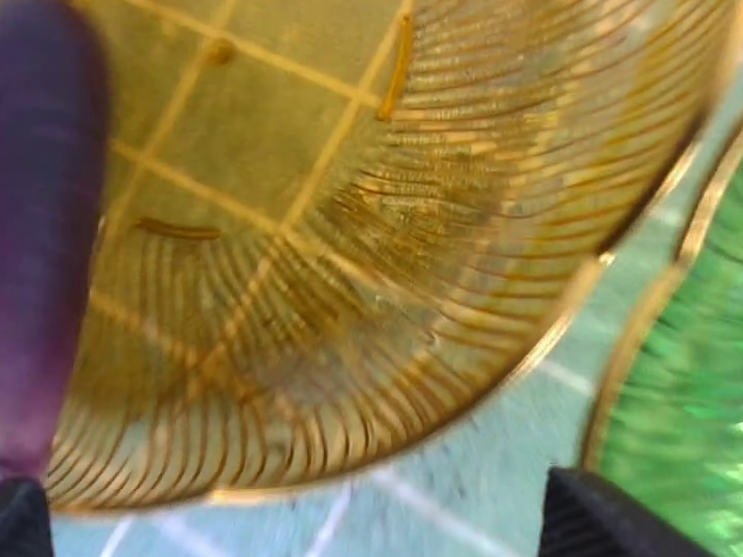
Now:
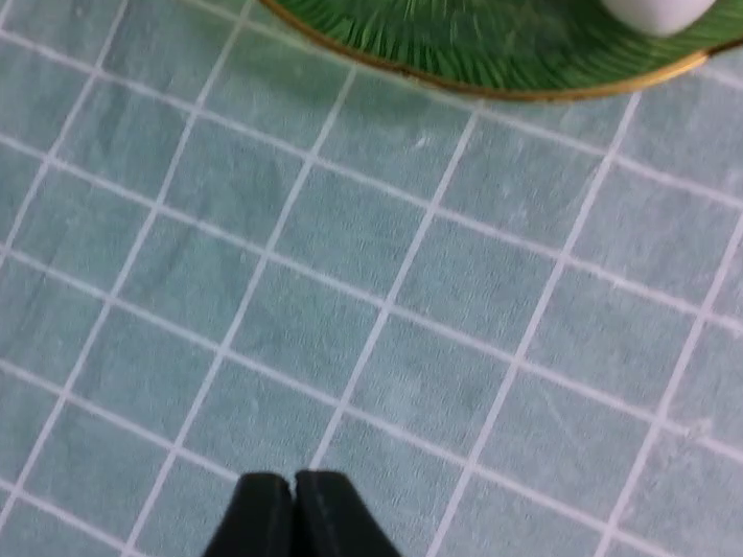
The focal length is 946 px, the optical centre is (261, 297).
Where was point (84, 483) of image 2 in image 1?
out of view
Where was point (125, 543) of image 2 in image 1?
out of view
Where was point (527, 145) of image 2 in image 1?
out of view
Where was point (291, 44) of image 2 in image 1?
out of view
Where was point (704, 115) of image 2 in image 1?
out of view
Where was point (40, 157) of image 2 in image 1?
out of view
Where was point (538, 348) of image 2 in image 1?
out of view
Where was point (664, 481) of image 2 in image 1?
out of view
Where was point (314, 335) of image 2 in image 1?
out of view
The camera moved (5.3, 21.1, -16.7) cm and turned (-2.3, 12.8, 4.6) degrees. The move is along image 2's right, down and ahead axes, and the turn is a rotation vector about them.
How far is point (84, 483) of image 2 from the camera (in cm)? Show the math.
In image 1: out of view, so can't triangulate
Estimated depth ~ 34.7 cm
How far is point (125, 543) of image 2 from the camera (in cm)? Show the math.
In image 1: out of view, so can't triangulate
Estimated depth ~ 34.0 cm
